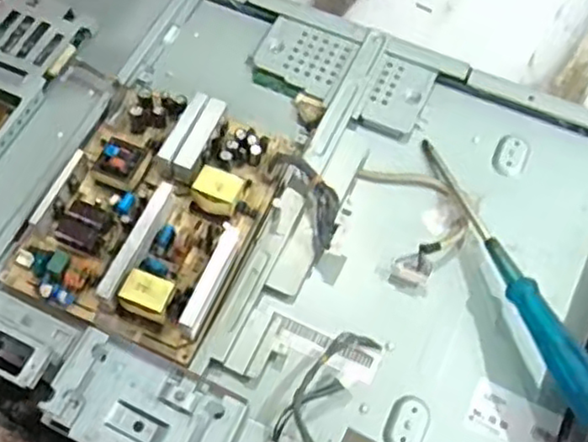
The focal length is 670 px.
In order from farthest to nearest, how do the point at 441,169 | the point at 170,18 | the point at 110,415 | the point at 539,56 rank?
the point at 539,56
the point at 170,18
the point at 441,169
the point at 110,415

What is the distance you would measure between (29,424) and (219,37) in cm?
36.4

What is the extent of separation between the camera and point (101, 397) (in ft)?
1.443

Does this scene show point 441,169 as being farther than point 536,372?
Yes

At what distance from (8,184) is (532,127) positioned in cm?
42.8

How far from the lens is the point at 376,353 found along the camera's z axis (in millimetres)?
474

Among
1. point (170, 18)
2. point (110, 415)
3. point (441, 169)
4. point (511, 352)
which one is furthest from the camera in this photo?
point (170, 18)

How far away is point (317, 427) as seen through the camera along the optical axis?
447mm

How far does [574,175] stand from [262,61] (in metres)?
0.272

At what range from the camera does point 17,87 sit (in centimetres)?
55.1

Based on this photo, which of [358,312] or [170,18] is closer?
[358,312]

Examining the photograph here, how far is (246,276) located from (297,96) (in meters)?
0.172

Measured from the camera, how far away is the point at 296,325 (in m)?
0.480

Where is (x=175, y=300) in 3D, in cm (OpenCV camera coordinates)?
(-8.4, 5.5, 46.2)

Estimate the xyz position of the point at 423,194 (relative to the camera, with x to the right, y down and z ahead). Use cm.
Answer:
(10.0, -2.1, 53.8)

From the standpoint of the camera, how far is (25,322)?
457 millimetres

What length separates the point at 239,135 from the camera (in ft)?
1.747

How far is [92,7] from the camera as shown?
604 millimetres

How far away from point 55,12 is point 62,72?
0.069 meters

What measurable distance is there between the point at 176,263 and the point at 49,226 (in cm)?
10.1

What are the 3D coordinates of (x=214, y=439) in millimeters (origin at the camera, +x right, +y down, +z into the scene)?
(-51, 139, 420)

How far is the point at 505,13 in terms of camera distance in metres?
0.697

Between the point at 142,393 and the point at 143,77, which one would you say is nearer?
the point at 142,393
